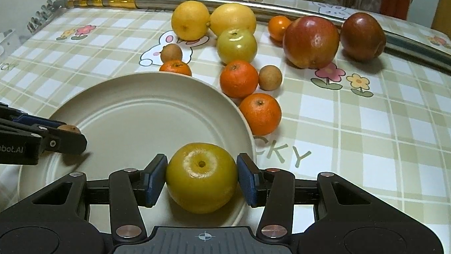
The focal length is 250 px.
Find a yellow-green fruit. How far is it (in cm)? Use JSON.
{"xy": [202, 177], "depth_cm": 11.8}
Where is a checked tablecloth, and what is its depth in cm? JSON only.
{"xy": [362, 151], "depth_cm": 18.8}
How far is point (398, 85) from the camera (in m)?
0.244
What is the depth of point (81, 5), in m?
0.534
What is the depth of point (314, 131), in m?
0.213
